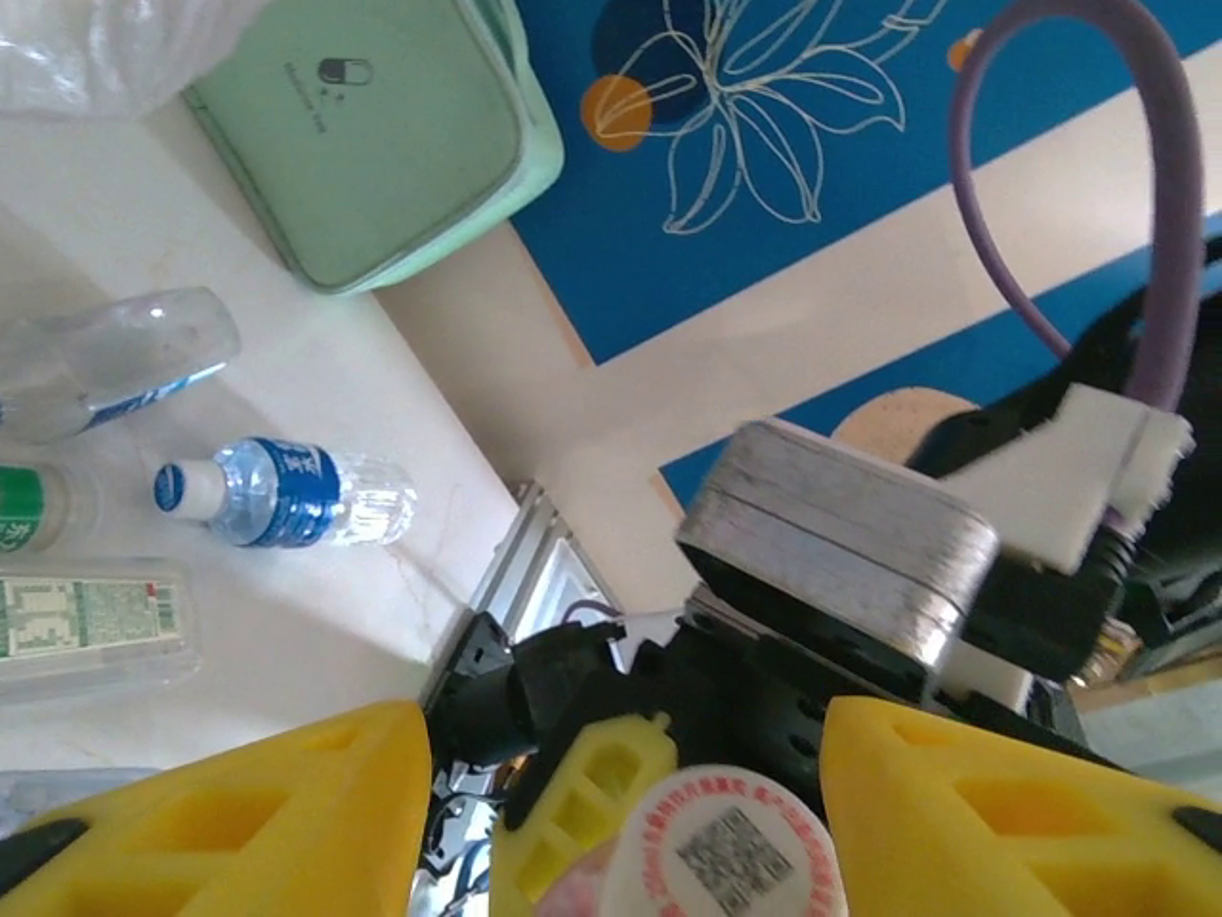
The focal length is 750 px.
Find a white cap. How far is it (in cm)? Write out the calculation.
Position in the image: (188, 488)
Edges: (190, 461), (190, 518)
Span in pixels = 518 − 461 = 57 px
True span ≈ 2.9 cm
Depth = focal length × true span / span in pixels = 750 × 2.9 / 57 = 38.2 cm
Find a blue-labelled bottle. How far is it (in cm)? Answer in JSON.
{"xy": [264, 491], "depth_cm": 40.5}
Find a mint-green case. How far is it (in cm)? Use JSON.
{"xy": [384, 128], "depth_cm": 52.9}
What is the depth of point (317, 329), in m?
0.589
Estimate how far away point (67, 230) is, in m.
0.427
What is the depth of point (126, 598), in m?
0.311
